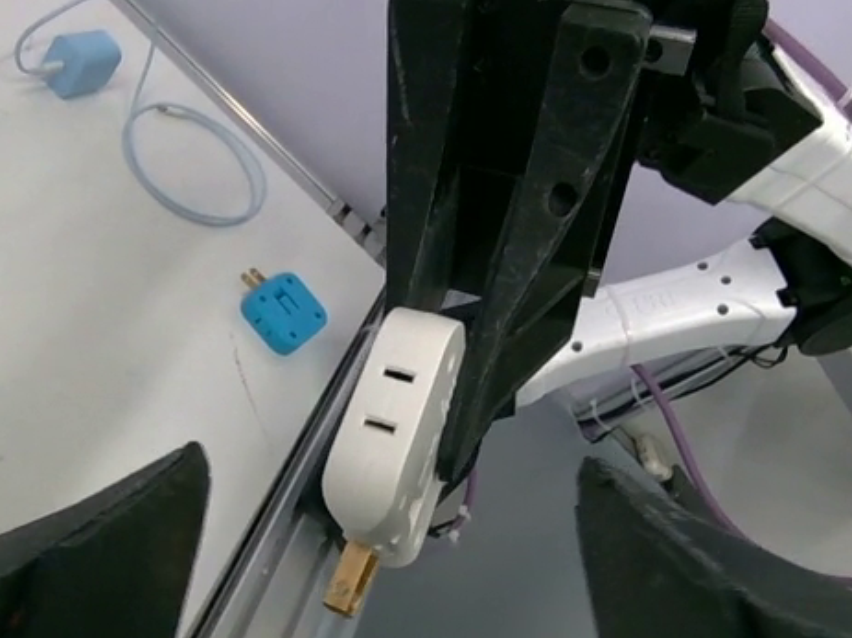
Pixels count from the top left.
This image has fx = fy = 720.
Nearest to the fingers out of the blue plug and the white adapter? white adapter
